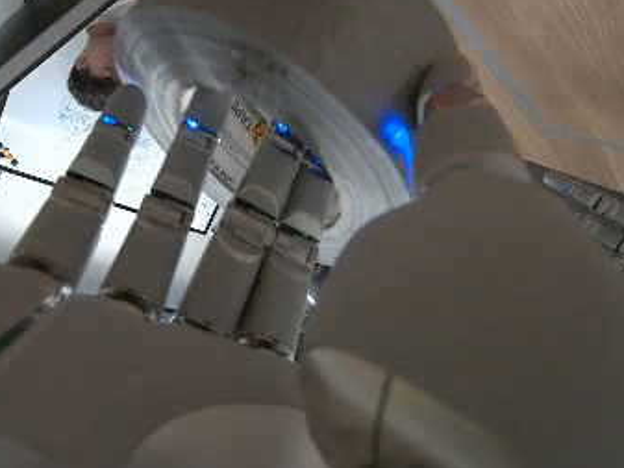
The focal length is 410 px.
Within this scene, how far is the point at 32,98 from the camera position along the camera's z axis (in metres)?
1.65

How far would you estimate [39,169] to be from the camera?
5.807 ft

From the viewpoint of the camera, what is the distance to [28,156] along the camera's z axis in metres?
1.73

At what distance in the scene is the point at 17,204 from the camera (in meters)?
1.98

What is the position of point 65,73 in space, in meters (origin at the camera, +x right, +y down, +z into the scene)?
(-1.086, -0.655, 1.686)

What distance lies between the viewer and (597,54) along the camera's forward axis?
384 millimetres

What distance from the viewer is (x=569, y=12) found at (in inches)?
13.59

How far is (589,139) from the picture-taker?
0.58 meters

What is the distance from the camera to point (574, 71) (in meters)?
0.43

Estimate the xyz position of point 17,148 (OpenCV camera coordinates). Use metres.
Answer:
(-1.315, -0.352, 1.690)

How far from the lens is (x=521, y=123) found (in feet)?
2.12

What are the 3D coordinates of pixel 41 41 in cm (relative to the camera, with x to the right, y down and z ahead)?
(-36.2, -23.8, 50.9)
